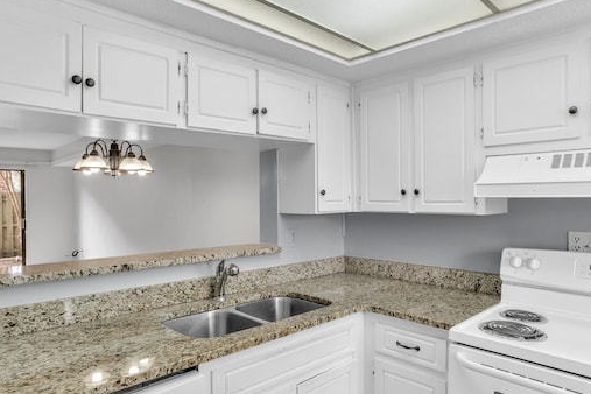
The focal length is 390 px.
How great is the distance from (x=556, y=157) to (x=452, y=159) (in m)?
0.47

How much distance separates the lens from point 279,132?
6.90ft

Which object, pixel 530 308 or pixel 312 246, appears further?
pixel 312 246

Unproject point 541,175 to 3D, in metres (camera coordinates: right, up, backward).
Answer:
(1.05, 0.09, -1.68)

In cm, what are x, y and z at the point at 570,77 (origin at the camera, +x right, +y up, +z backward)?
(118, 51, -171)

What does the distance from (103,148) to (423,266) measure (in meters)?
3.04

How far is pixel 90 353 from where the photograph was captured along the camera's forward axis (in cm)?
132

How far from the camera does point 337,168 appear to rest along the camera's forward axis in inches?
95.3

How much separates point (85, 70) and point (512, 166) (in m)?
1.83

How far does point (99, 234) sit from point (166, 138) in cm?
423

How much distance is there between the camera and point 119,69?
155 cm

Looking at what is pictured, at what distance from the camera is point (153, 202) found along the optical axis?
4602mm

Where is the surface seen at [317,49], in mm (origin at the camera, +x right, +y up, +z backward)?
(112, 742, -2026)

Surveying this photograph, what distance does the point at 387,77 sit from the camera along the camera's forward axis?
7.71 feet

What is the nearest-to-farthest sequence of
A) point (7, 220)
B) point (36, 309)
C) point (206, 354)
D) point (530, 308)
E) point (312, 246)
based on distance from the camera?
point (206, 354) → point (36, 309) → point (530, 308) → point (312, 246) → point (7, 220)

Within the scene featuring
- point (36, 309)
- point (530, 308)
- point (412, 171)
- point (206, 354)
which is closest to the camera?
point (206, 354)

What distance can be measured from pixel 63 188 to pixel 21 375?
6047 millimetres

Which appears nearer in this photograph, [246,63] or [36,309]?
[36,309]

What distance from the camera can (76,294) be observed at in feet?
5.50

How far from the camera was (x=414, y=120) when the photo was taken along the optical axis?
221 cm

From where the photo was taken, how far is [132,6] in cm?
154

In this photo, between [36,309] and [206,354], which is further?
[36,309]

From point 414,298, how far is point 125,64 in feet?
5.73
